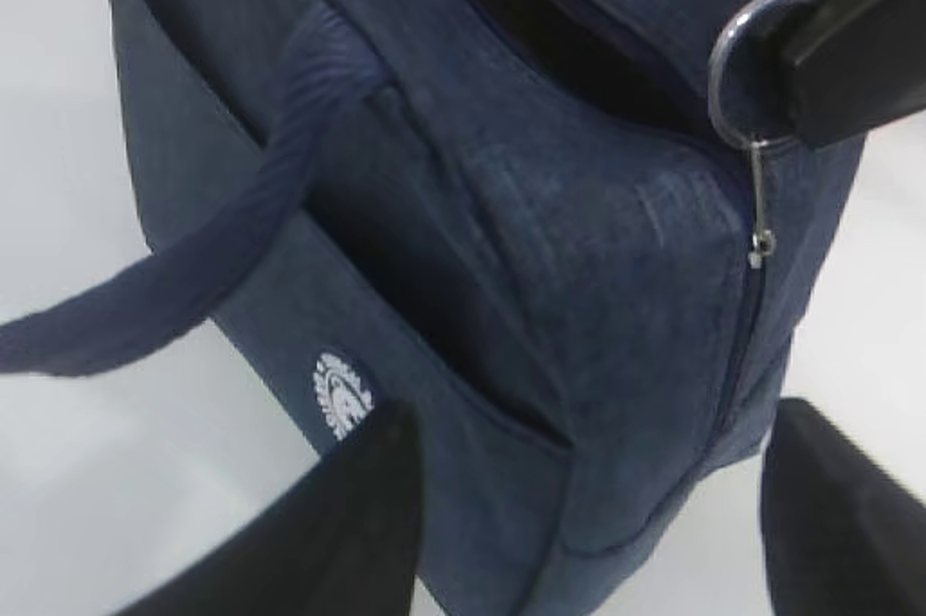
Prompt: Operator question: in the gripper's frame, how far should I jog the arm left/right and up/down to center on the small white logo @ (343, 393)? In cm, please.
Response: In gripper coordinates, pointing the fingers straight at the small white logo @ (343, 393) calls for a shift of 6 cm left and 5 cm down.

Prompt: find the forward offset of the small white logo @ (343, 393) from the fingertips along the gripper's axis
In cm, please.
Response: 9 cm.

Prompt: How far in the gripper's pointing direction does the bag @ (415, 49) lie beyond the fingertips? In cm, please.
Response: Roughly 5 cm ahead of the tips.

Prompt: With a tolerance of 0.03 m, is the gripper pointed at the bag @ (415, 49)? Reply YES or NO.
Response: NO

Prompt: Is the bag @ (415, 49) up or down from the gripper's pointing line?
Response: In the tool frame, the vertical direction toward the bag @ (415, 49) is up.

